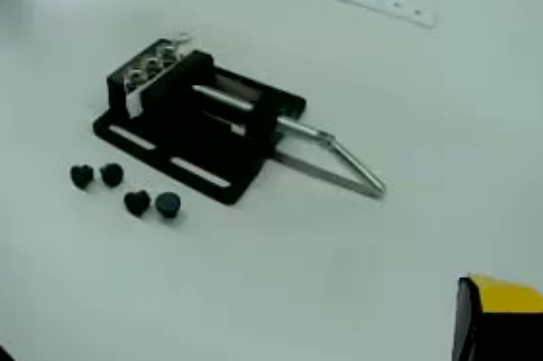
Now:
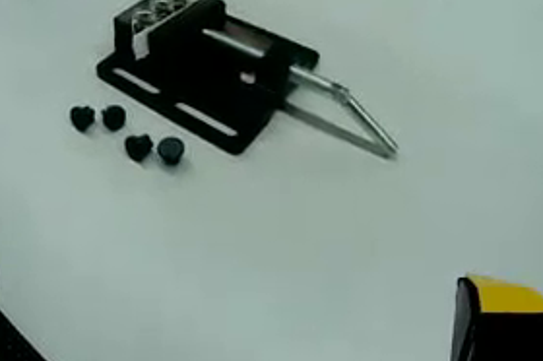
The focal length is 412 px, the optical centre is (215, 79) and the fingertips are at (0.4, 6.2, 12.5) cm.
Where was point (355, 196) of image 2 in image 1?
[346, 237]
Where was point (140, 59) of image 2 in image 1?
[134, 117]
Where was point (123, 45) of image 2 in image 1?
[117, 104]
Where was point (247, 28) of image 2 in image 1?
[235, 79]
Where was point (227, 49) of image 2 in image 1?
[217, 103]
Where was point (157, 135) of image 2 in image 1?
[154, 190]
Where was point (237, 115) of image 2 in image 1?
[229, 166]
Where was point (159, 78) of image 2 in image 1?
[154, 134]
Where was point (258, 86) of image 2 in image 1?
[248, 137]
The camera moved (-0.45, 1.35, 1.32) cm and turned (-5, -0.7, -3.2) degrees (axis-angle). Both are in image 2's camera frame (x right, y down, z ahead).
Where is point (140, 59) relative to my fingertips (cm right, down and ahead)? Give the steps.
In image 1: (134, 117)
Lens distortion: too large to triangulate
Estimated depth ~ 33.7 cm
Right of the camera = (x - centre x) * depth / focal length = (140 - 215) * 33.7 / 412 = -6.1 cm
Down from the camera = (y - centre y) * depth / focal length = (59 - 79) * 33.7 / 412 = -1.6 cm
Offset = (right, down, depth) - fingertips = (-6.1, -1.6, 33.7) - (0.4, 6.2, 12.5) = (-6.5, -7.8, 21.2) cm
Between the fingers? no
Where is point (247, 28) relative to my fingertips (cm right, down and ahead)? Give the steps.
In image 1: (235, 79)
Lens distortion: too large to triangulate
Estimated depth ~ 37.1 cm
Right of the camera = (x - centre x) * depth / focal length = (247 - 215) * 37.1 / 412 = 2.9 cm
Down from the camera = (y - centre y) * depth / focal length = (28 - 79) * 37.1 / 412 = -4.6 cm
Offset = (right, down, depth) - fingertips = (2.9, -4.6, 37.1) - (0.4, 6.2, 12.5) = (2.5, -10.8, 24.6) cm
Between the fingers? no
